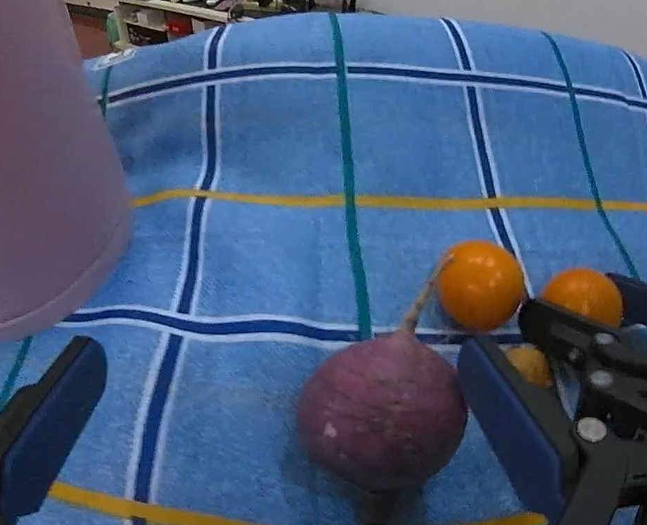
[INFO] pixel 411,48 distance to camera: 9.2 inches
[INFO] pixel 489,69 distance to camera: 9.2 inches
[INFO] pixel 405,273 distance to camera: 7.5 inches
